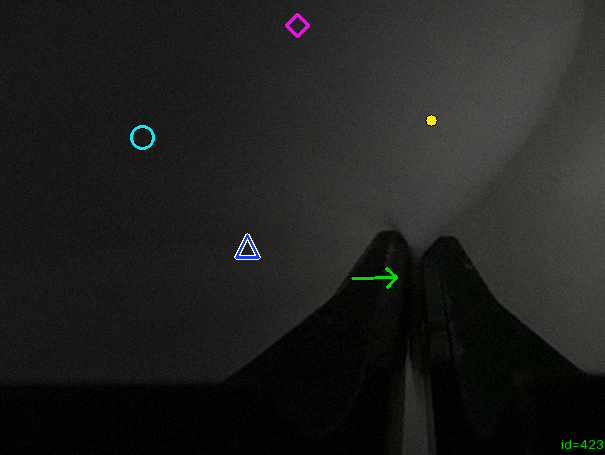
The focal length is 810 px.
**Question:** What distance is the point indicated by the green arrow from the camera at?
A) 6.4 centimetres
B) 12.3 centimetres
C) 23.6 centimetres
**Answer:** B

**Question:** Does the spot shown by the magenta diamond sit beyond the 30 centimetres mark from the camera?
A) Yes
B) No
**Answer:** B

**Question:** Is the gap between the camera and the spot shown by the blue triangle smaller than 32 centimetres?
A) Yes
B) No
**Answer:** A

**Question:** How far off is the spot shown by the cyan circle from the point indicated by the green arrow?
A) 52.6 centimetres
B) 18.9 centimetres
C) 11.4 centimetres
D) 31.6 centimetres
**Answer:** C

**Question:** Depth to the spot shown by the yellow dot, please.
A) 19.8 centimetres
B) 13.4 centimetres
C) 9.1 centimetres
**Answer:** A

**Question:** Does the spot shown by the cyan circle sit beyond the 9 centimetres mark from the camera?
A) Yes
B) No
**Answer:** A

